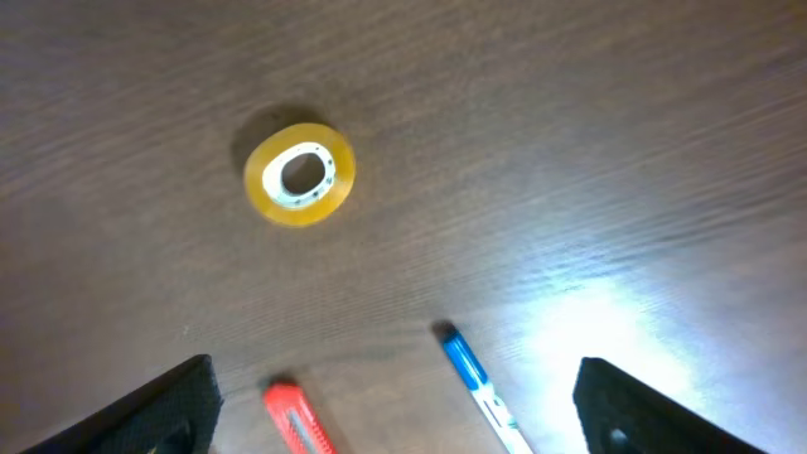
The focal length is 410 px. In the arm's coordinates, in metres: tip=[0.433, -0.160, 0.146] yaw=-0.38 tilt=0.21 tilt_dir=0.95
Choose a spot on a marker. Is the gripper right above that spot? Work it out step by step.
Marker: pixel (458, 351)
Spot straight below the gripper: (388, 226)
Error right in the picture ≈ 0.043 m
Error up in the picture ≈ -0.078 m
Picture right, in the arm's axes = (cos(yaw), sin(yaw)) = (cos(-0.38), sin(-0.38)) = (0.929, -0.371)
Picture up, in the arm's axes = (-sin(yaw), cos(yaw)) = (0.371, 0.929)
Move = error right × picture right + error up × picture up = 0.043 × (0.929, -0.371) + (-0.078) × (0.371, 0.929) = (0.011, -0.088) m
Target = tip + move = (0.433, -0.160) + (0.011, -0.088) = (0.444, -0.248) m
Distance to move = √(0.011² + (-0.088)²) = 0.089 m
Lined up (within 0.02 m)? 0.089 ≥ 0.02, so no
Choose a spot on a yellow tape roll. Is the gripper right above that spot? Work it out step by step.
Yellow tape roll: pixel (293, 208)
Spot straight below the gripper: (388, 226)
Error right in the picture ≈ -0.052 m
Error up in the picture ≈ 0.014 m
Picture right, in the arm's axes = (cos(yaw), sin(yaw)) = (cos(-0.38), sin(-0.38)) = (0.929, -0.371)
Picture up, in the arm's axes = (-sin(yaw), cos(yaw)) = (0.371, 0.929)
Move = error right × picture right + error up × picture up = -0.052 × (0.929, -0.371) + 0.014 × (0.371, 0.929) = (-0.043, 0.032) m
Target = tip + move = (0.433, -0.160) + (-0.043, 0.032) = (0.390, -0.128) m
Distance to move = √((-0.043)² + 0.032²) = 0.054 m
Lined up (within 0.02 m)? 0.054 ≥ 0.02, so no
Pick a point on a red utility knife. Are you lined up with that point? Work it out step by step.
Red utility knife: pixel (286, 404)
Spot straight below the gripper: (388, 226)
Error right in the picture ≈ -0.066 m
Error up in the picture ≈ -0.117 m
Picture right, in the arm's axes = (cos(yaw), sin(yaw)) = (cos(-0.38), sin(-0.38)) = (0.929, -0.371)
Picture up, in the arm's axes = (-sin(yaw), cos(yaw)) = (0.371, 0.929)
Move = error right × picture right + error up × picture up = -0.066 × (0.929, -0.371) + (-0.117) × (0.371, 0.929) = (-0.105, -0.084) m
Target = tip + move = (0.433, -0.160) + (-0.105, -0.084) = (0.328, -0.244) m
Distance to move = √((-0.105)² + (-0.084)²) = 0.134 m
Lined up (within 0.02 m)? 0.134 ≥ 0.02, so no
